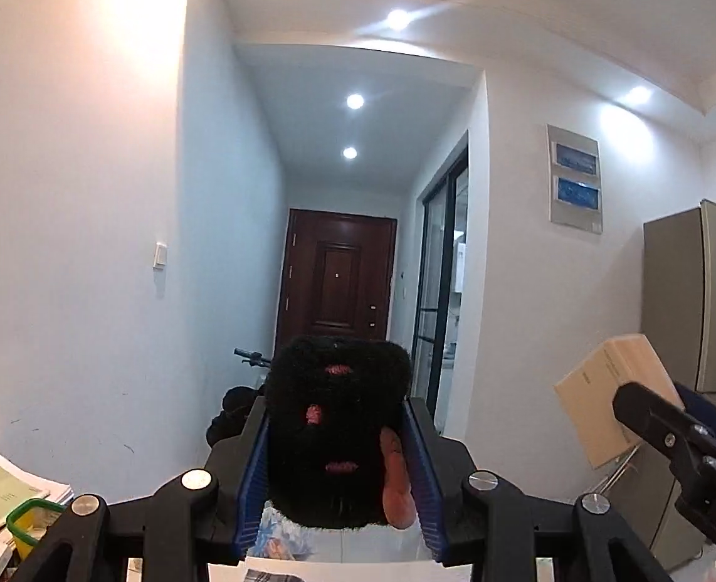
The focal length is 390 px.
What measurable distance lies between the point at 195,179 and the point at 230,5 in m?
0.877

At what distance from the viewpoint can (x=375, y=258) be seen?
14.127ft

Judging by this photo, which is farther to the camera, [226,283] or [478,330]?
[226,283]

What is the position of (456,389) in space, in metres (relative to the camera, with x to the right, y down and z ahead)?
(0.470, 0.462, 1.741)

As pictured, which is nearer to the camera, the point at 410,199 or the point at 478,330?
the point at 478,330

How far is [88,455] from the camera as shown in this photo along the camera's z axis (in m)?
0.818

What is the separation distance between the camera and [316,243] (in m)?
4.285

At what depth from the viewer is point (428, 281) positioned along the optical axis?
2.989m

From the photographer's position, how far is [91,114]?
2.356 feet

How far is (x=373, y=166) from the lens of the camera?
3449 mm

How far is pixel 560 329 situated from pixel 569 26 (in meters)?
1.433

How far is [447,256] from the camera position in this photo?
8.438 feet

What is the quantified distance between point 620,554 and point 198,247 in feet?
5.939

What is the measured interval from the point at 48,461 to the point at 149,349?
62.9 cm

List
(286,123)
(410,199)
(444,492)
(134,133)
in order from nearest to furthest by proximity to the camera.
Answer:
(444,492) < (134,133) < (286,123) < (410,199)

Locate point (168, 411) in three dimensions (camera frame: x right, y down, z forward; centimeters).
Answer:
(-78.7, 49.9, 141.1)

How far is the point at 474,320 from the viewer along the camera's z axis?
1.638m

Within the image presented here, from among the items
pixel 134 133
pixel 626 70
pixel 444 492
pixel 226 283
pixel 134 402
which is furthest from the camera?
pixel 226 283

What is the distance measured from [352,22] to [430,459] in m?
1.952

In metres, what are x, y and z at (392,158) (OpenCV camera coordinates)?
(0.306, -1.137, 3.186)

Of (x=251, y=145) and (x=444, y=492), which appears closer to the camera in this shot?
(x=444, y=492)

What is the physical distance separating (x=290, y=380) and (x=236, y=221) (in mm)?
2284

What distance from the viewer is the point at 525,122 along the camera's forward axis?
1620 millimetres
